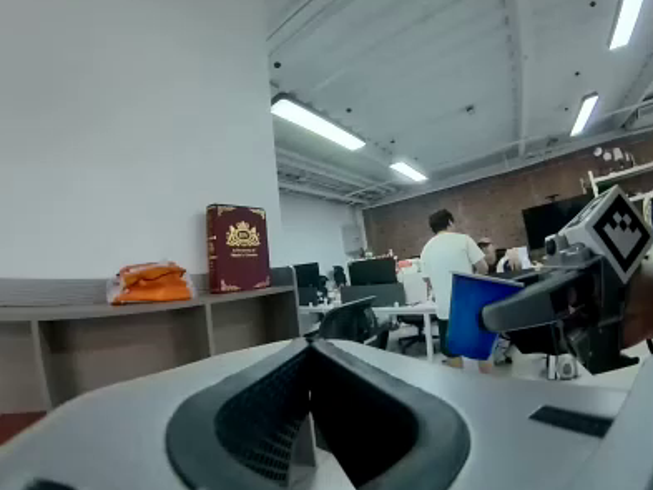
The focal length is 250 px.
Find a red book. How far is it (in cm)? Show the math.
Location: (236, 249)
Opposite edges: (238, 206), (238, 291)
Apparent size = 291 - 206 = 85 px
True size ≈ 21.9 cm
Depth = focal length × true size / apparent size = 250 × 21.9 / 85 = 64.4 cm
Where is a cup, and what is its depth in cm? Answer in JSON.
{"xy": [464, 318], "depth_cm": 19.5}
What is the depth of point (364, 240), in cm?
485.9
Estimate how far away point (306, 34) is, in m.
1.553
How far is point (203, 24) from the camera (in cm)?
76.6
